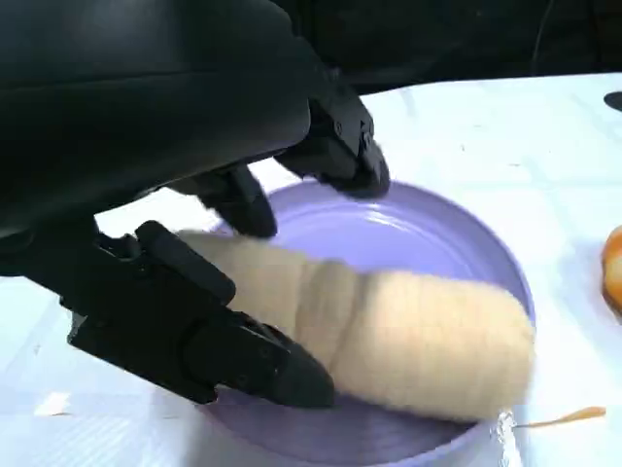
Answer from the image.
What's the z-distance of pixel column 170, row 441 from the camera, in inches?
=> 7.3 in
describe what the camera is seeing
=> A black robotic gripper is reaching over a purple round dish holding a beige rolled item, on a white surface with a dark background.
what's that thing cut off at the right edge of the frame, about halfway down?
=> It's a rounded, shiny orange object, only partly in view.
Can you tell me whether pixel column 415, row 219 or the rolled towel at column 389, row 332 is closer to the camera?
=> The rolled towel at column 389, row 332
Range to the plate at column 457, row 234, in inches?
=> 10.0 in
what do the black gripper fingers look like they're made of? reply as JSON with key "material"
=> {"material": "plastic or rubber"}
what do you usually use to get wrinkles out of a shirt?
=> An iron
